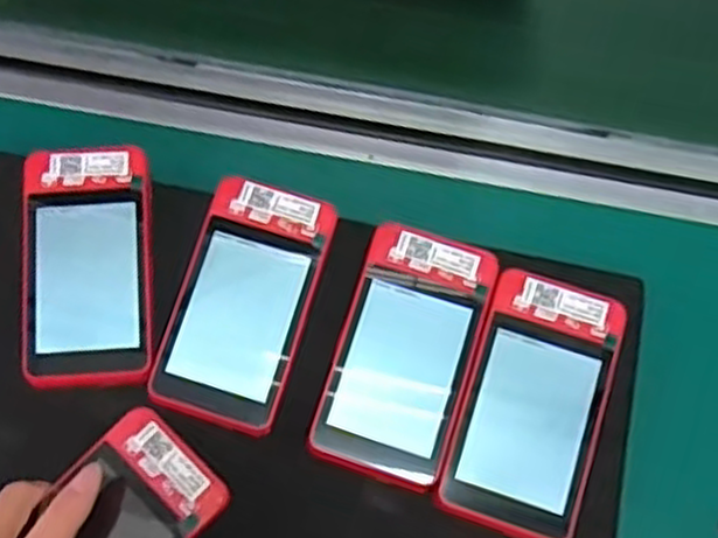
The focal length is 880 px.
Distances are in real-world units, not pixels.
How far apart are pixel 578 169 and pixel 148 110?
0.775ft

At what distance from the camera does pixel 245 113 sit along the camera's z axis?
48.5cm

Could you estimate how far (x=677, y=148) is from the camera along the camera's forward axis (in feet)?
1.66

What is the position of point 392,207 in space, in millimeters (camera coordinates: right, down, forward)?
(17, -33, 481)

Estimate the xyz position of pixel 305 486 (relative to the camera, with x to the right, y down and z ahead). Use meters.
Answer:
(-0.026, 0.104, 0.419)

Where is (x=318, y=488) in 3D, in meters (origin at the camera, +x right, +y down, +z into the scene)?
(-0.020, 0.105, 0.418)

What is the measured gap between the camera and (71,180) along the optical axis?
16.80 inches

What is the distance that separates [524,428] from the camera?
41.5 centimetres

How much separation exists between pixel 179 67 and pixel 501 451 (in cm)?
26.8

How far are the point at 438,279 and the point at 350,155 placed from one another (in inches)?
3.65

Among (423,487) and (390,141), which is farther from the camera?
(390,141)

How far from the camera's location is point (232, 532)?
416mm

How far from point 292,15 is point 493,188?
0.17m

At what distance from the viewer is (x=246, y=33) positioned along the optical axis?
548mm

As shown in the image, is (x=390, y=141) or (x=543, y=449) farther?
(x=390, y=141)

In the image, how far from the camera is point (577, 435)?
0.42 meters

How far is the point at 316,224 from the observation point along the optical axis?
0.43 meters

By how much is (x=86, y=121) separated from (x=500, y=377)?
0.25 m

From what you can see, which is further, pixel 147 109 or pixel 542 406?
pixel 147 109

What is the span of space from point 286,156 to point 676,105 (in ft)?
0.84

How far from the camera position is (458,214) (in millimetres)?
489
